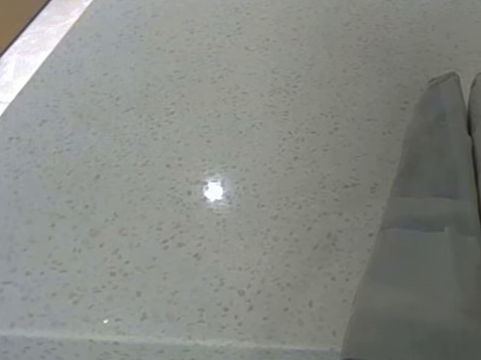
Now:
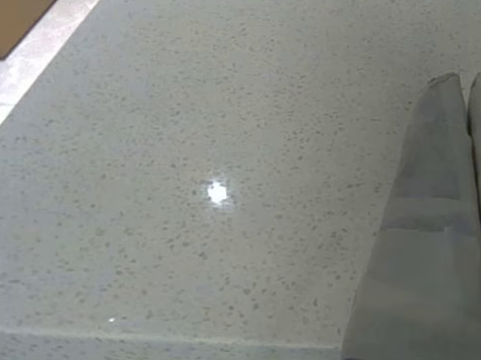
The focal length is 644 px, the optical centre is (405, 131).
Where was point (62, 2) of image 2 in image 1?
[58, 0]
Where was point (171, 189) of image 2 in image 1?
[165, 190]
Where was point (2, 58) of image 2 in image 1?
out of view
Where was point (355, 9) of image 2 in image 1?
[351, 8]
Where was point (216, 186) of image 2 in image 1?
[211, 187]
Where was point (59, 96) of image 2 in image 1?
[52, 96]
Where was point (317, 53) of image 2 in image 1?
[313, 52]
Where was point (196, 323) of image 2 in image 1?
[191, 325]
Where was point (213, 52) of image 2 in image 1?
[208, 51]
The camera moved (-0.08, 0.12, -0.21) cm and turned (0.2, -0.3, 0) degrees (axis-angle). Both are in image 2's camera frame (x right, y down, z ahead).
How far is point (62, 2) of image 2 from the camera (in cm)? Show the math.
Match in image 1: (58, 0)
Lens distortion: small
Corrected for the turn = (58, 0) rotated by (-0.2, 0.3, 0) degrees = (63, 3)
Disparity in x = 63 - 62 = 1 px, too small to triangulate
Estimated depth: about 248.4 cm
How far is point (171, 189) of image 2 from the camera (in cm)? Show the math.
Match in image 1: (165, 190)
Lens distortion: small
Corrected for the turn = (165, 190) rotated by (-0.2, 0.3, 0) degrees = (169, 192)
Disparity in y = 192 - 189 = 3 px, too small to triangulate
Estimated depth: about 41.5 cm
